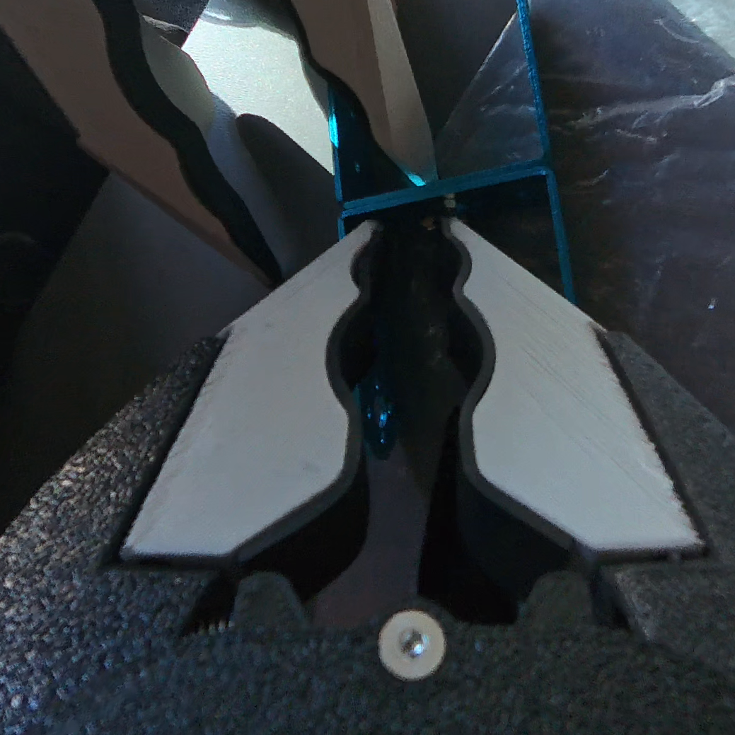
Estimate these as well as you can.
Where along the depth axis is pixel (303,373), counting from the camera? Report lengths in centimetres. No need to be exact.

9 cm or so.

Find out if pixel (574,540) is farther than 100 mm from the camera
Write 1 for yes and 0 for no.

0

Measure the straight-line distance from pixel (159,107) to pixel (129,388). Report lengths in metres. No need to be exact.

0.10 m

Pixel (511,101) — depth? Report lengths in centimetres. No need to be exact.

I'd say 15 cm.

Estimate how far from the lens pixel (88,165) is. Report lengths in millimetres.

It's about 224 mm away.

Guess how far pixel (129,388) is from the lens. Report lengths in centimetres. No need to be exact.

21 cm from the camera.

